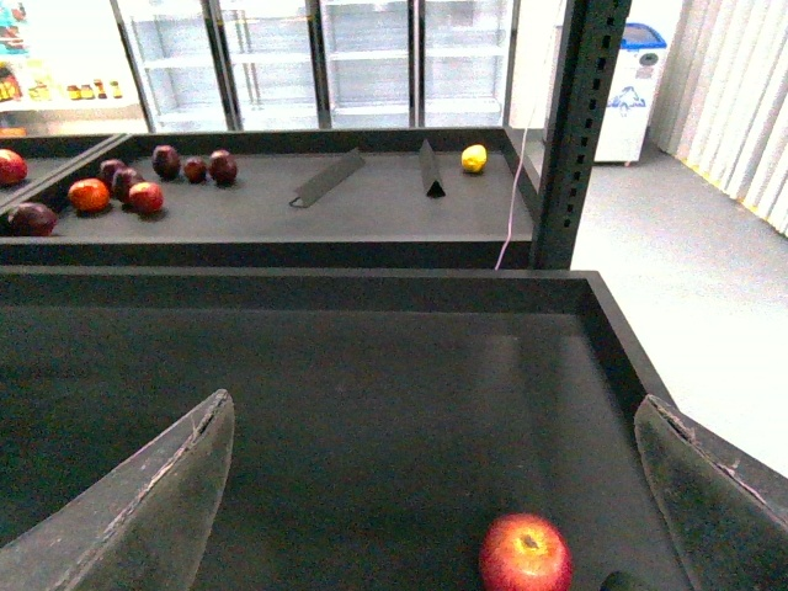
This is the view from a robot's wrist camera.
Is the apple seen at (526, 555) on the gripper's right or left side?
I'm going with right.

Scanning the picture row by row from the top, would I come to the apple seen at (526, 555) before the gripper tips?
No.

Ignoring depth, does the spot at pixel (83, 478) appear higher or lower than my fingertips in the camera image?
The spot at pixel (83, 478) is lower in the camera image.

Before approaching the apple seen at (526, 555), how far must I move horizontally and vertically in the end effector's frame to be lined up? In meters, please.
Shift 0.104 meters to the right and 0.325 meters down.

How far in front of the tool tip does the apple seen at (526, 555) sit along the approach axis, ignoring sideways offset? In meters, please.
About 0.174 meters along the axis.

